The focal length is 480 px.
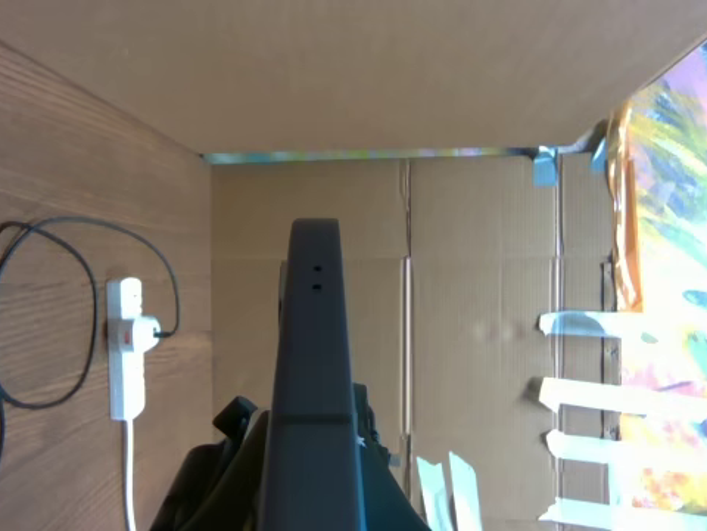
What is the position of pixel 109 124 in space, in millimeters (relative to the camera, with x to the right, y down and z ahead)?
(-358, -206, 674)

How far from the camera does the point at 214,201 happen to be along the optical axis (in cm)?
106.7

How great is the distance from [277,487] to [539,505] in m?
1.129

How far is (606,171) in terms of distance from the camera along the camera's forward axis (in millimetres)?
1010

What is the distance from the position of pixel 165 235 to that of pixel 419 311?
1.759 feet

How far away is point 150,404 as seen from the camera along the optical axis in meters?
0.784

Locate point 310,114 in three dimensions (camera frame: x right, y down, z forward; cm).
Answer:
(-7.0, -23.7, 74.9)

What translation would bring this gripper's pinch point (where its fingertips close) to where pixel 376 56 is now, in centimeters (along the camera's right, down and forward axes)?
(3.4, -27.6, 46.3)

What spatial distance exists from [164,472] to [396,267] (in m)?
0.602

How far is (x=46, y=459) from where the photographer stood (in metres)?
0.537

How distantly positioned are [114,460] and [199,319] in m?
0.365

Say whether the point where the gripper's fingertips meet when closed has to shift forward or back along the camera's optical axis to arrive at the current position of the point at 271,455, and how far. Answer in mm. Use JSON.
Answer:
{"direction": "back", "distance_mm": 25}

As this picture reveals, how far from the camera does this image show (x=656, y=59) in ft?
1.922

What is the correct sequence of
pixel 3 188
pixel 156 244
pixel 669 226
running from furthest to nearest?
pixel 669 226 > pixel 156 244 > pixel 3 188

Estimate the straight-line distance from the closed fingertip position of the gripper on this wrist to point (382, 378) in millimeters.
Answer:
963

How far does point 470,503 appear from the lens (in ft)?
3.343

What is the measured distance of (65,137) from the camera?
578 mm

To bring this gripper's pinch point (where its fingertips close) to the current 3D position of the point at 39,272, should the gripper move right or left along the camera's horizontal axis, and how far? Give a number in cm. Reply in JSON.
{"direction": "left", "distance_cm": 35.9}

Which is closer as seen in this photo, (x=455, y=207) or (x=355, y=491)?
(x=355, y=491)

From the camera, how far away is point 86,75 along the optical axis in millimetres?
570

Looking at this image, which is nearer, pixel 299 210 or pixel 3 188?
pixel 3 188

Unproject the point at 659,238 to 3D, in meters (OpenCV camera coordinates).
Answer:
(0.612, -0.055, 1.003)

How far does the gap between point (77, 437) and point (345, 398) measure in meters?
0.660

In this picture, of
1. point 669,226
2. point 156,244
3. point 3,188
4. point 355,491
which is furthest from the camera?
point 669,226

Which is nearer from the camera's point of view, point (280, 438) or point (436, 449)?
point (280, 438)

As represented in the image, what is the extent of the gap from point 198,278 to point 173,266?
11.5 cm

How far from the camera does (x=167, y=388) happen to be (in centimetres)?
84.5
